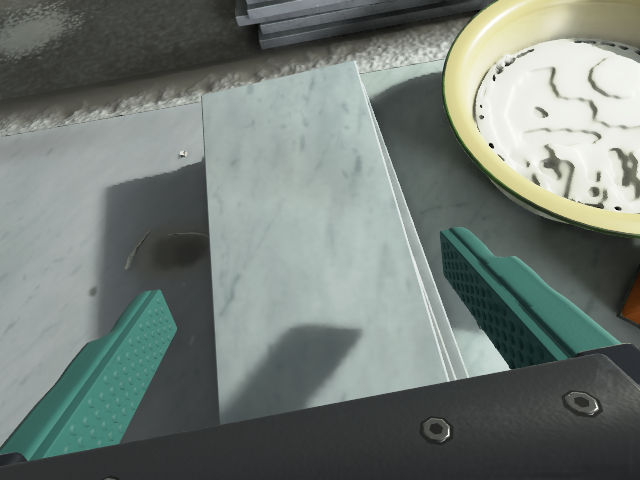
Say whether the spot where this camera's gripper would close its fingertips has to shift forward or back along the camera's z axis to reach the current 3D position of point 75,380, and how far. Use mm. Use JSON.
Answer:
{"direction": "back", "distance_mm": 47}

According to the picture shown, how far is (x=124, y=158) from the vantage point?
310 millimetres

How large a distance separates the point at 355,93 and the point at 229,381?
175 millimetres

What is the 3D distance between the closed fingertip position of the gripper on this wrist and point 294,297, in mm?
34

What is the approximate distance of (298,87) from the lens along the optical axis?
237mm

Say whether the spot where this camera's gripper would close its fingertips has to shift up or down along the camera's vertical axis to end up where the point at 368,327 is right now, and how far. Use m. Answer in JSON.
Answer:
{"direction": "down", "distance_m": 0.024}

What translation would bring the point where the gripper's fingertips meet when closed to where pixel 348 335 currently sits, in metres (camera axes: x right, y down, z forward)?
(0.020, 0.027, 0.022)

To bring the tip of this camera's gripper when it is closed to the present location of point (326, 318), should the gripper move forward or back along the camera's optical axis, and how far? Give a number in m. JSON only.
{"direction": "forward", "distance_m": 0.026}

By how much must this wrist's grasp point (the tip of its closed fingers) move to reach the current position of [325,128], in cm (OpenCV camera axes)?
(1.0, -8.2, 7.0)

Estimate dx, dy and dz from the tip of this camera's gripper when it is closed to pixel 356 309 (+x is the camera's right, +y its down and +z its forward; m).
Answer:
(0.024, 0.016, 0.026)

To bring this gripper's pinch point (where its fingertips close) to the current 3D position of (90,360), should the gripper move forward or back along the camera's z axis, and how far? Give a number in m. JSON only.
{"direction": "back", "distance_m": 0.040}

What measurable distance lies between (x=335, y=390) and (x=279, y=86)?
0.596 feet

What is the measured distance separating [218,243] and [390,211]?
3.61 inches

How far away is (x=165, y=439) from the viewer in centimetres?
6.3

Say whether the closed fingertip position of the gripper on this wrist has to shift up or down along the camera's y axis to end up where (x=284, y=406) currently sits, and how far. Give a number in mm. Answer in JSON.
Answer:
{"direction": "down", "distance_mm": 56}

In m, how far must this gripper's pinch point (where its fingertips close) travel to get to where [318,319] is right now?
0.034

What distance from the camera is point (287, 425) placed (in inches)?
2.39

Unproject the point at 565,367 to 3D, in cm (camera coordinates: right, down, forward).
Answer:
(3.9, 2.0, 6.0)

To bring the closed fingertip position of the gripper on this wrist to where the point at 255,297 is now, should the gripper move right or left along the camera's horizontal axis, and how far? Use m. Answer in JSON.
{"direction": "left", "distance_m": 0.025}

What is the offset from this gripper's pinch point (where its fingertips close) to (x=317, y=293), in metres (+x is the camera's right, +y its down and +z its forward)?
(0.006, 0.009, 0.031)
